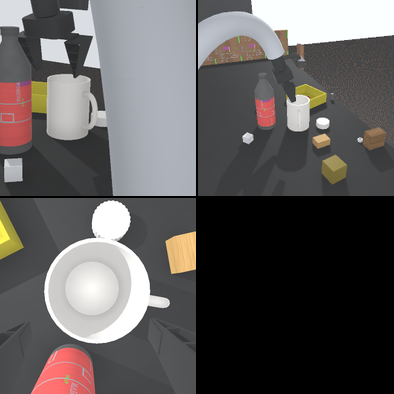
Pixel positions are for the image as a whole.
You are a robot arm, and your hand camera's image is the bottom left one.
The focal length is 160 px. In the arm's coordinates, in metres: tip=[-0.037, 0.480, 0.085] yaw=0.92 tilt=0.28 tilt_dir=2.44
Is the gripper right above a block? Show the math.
Block: pixel (185, 252)
Where the gripper would land: (87, 306)
Gap right in the picture ≈ 0.130 m
Gap up in the picture ≈ 0.070 m
Picture right, in the arm's axes = (cos(yaw), sin(yaw)) = (cos(0.92), sin(0.92)) = (0.606, 0.796)
Picture up, in the arm's axes = (-sin(yaw), cos(yaw)) = (-0.796, 0.606)
Move = gap right × picture right + gap up × picture up = 0.130 × (0.606, 0.796) + 0.070 × (-0.796, 0.606) = (0.023, 0.146) m
Goal = tip + move = (-0.037, 0.480) + (0.023, 0.146) = (-0.014, 0.626) m
Distance to move = √(0.023² + 0.146²) = 0.148 m
Lined up (within 0.02 m)? 0.148 ≥ 0.02, so no
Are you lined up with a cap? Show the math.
Cap: pixel (110, 220)
Where the gripper would land: (87, 306)
Gap right in the picture ≈ 0.034 m
Gap up in the picture ≈ 0.114 m
Picture right, in the arm's axes = (cos(yaw), sin(yaw)) = (cos(0.92), sin(0.92)) = (0.606, 0.796)
Picture up, in the arm's axes = (-sin(yaw), cos(yaw)) = (-0.796, 0.606)
Move = gap right × picture right + gap up × picture up = 0.034 × (0.606, 0.796) + 0.114 × (-0.796, 0.606) = (-0.070, 0.096) m
Goal = tip + move = (-0.037, 0.480) + (-0.070, 0.096) = (-0.107, 0.576) m
Distance to move = √((-0.070)² + 0.096²) = 0.119 m
Lined up (within 0.02 m)? 0.119 ≥ 0.02, so no
